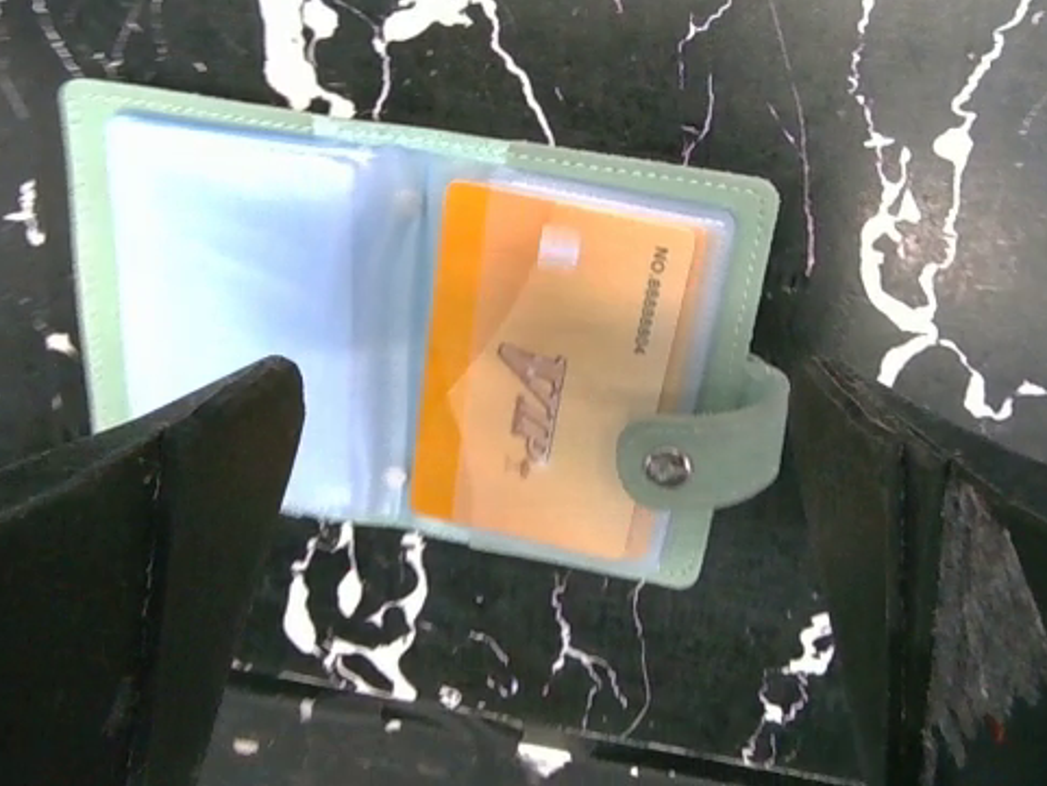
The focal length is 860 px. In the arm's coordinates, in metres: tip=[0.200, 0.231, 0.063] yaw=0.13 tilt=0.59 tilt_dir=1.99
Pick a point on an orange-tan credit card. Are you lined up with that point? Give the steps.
Orange-tan credit card: pixel (558, 292)
Spot straight below the gripper: (583, 301)
Offset right in the picture ≈ -0.006 m
Offset up in the picture ≈ 0.001 m
Picture right, in the arm's axes = (cos(yaw), sin(yaw)) = (cos(0.13), sin(0.13)) = (0.992, 0.130)
Picture up, in the arm's axes = (-sin(yaw), cos(yaw)) = (-0.130, 0.992)
Move = offset right × picture right + offset up × picture up = -0.006 × (0.992, 0.130) + 0.001 × (-0.130, 0.992) = (-0.006, 0.000) m
Target = tip + move = (0.200, 0.231) + (-0.006, 0.000) = (0.194, 0.231) m
Distance to move = √((-0.006)² + 0.000²) = 0.006 m
Lined up (within 0.02 m)? 0.006 < 0.02, so yes
